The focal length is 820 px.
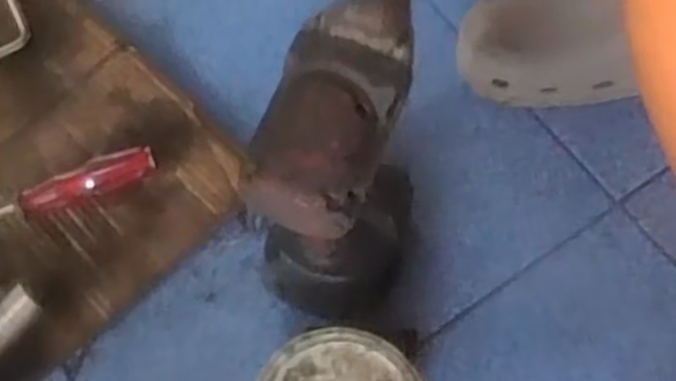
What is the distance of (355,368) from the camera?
1.580 feet

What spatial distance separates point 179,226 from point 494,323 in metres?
0.240

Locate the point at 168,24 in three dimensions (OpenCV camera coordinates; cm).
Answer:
(-14.5, -14.3, 69.2)

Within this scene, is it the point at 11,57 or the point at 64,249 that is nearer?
the point at 64,249

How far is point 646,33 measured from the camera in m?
0.226

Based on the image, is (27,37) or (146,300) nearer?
(146,300)

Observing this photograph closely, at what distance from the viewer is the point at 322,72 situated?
1.254 feet

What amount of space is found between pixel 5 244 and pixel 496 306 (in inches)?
14.17

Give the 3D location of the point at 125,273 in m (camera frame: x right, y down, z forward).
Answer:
(-0.156, 0.060, 0.592)

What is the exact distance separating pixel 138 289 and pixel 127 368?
5.6cm

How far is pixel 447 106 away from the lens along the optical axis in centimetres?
65.7

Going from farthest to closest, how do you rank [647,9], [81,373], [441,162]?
[441,162], [81,373], [647,9]

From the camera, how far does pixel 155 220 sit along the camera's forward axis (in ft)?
1.998

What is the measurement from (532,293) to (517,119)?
14.2 cm

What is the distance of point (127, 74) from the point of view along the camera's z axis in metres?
0.661

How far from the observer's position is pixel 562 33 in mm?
614

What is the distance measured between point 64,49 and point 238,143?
17.5 centimetres

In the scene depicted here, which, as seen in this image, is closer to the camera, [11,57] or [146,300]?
[146,300]

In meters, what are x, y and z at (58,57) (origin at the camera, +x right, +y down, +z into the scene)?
(-0.233, -0.111, 0.670)

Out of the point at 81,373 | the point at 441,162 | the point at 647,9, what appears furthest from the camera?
the point at 441,162

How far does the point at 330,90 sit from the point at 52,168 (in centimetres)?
33.8

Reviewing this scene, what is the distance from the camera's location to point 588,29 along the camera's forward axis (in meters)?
0.615

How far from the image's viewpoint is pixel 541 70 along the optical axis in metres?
0.622
